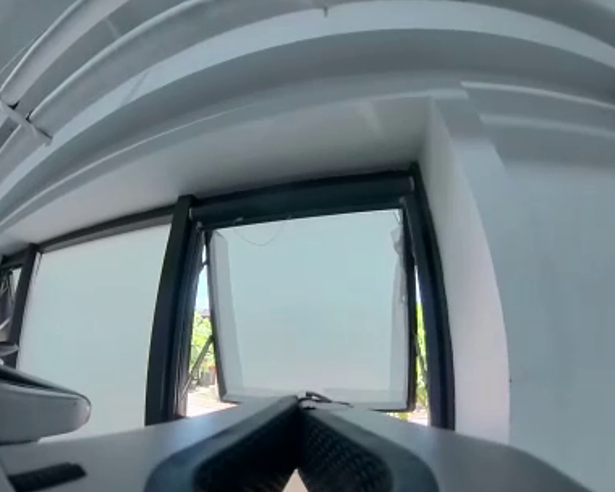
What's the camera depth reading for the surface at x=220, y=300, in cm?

100.2 centimeters

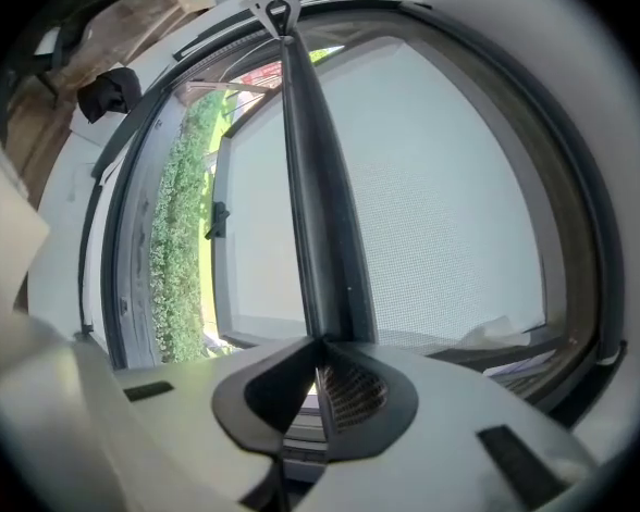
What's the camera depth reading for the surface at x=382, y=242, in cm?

26.9 centimeters

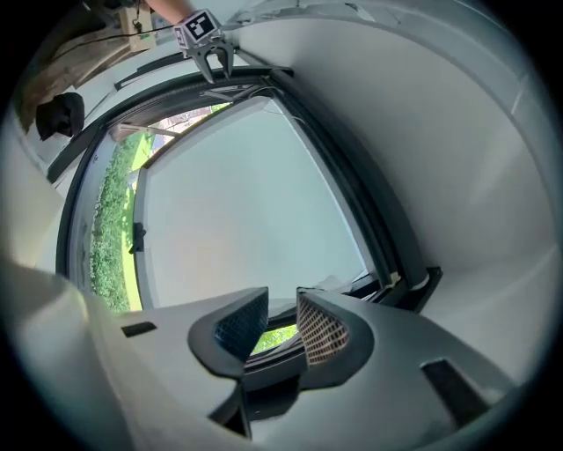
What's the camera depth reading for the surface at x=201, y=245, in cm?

36.9 centimeters

